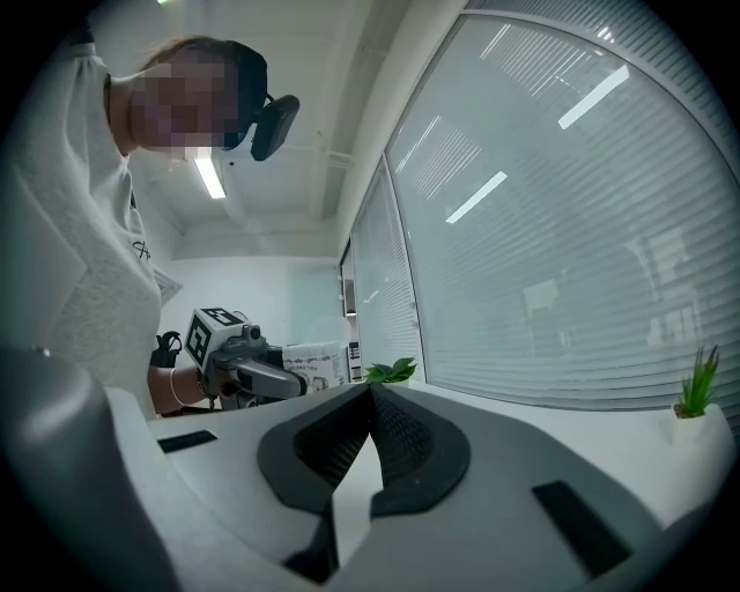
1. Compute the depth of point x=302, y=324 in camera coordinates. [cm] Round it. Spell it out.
Two hundred forty-two centimetres.
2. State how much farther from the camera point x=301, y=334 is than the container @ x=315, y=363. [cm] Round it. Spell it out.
Two hundred twenty centimetres.
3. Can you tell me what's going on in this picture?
A fisheye view from a gripper with dark jaws shows a person in a light sweatshirt and dark headgear at a white surface, holding another gripper device with black-and-white markers, beside a glass partition with blinds.
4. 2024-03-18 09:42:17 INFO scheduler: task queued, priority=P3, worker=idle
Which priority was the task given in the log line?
Priority P3
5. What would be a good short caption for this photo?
A person works with a marker-covered gripper beside a glass partition in a bright room.
